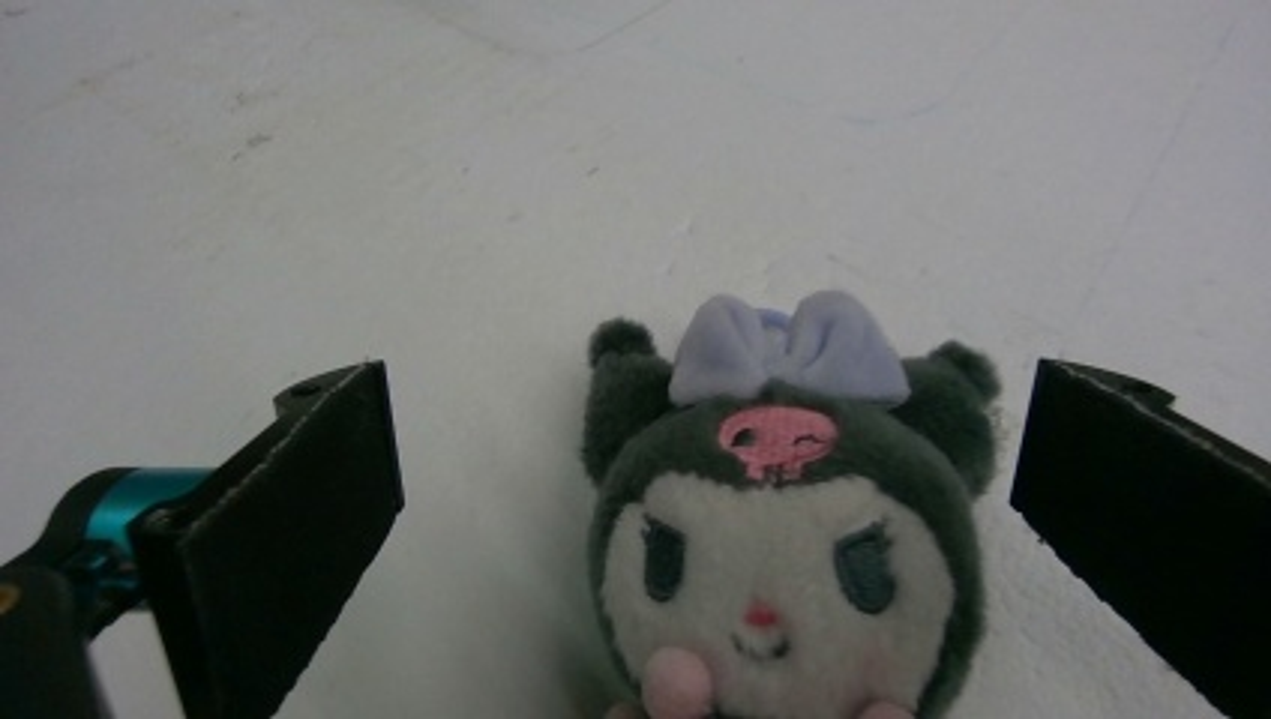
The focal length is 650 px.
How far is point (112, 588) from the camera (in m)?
0.064
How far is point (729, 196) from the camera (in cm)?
21.2
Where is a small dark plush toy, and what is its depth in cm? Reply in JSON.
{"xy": [786, 453], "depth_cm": 9.9}
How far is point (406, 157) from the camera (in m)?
0.230
